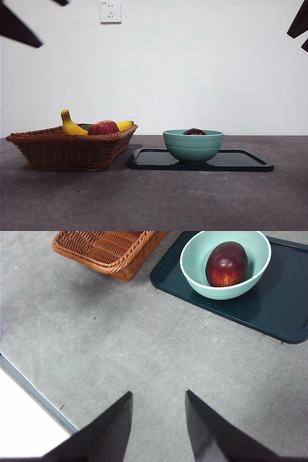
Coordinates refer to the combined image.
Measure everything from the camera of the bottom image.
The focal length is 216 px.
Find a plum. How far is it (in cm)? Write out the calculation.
Pixel: (227, 264)
Opposite edges: (206, 264), (246, 264)
Size in the image = 246 - 206 = 40 px
Real size ~ 5.4 cm
Distance from the camera = focal length * real size / size in the image = 216 * 5.4 / 40 = 29.2 cm
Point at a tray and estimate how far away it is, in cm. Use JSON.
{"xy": [279, 303], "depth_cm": 30.8}
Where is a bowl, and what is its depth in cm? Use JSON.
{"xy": [192, 257], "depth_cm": 34.0}
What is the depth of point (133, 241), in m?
0.441
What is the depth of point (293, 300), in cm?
30.5
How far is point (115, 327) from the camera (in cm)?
37.1
